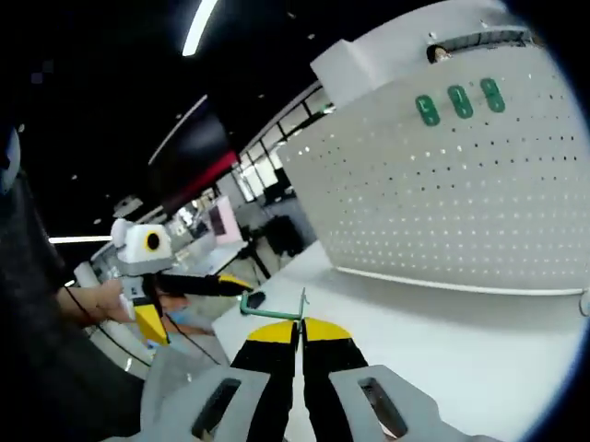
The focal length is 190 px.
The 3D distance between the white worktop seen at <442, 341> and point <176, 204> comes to 3.6 ft.
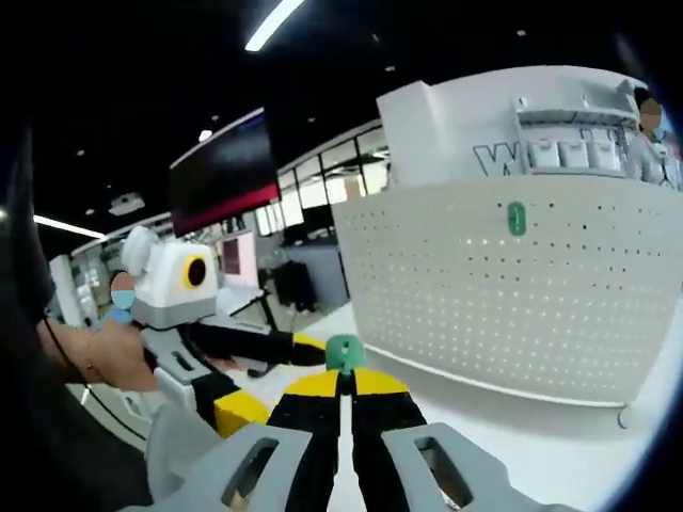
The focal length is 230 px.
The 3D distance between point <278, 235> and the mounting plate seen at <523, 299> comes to 17.6 ft.
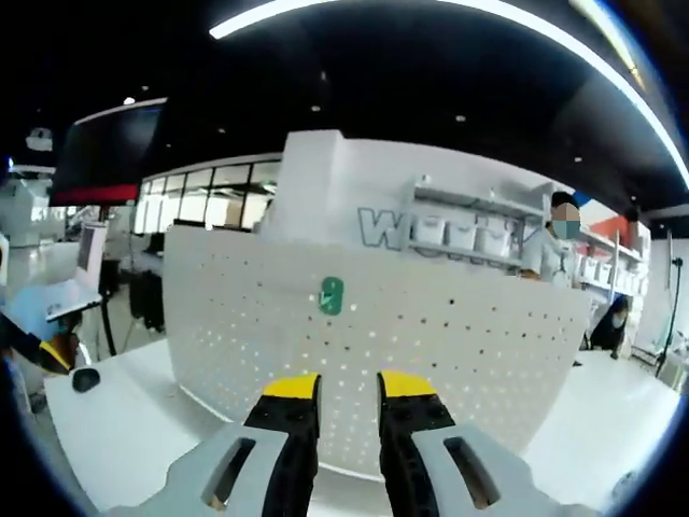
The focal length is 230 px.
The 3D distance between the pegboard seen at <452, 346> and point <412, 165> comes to 9.1 ft.
